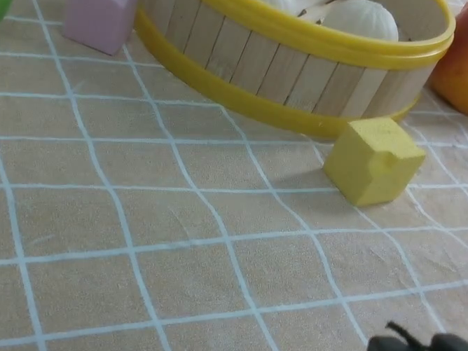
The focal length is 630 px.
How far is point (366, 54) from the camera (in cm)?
35.5
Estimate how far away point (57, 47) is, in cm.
37.6
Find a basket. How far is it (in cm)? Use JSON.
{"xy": [309, 77], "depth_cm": 36.1}
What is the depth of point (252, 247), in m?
0.305
